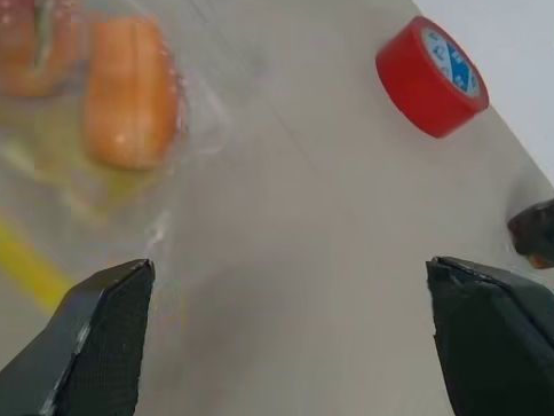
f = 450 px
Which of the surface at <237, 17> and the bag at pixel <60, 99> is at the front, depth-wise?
the bag at pixel <60, 99>
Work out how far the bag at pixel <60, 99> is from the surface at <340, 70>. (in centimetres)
26.0 cm
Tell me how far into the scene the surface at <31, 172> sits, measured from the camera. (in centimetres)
17.9 cm
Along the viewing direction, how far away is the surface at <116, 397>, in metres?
0.072 m
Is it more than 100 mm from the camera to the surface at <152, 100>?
yes
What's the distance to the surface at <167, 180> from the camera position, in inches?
8.7 in
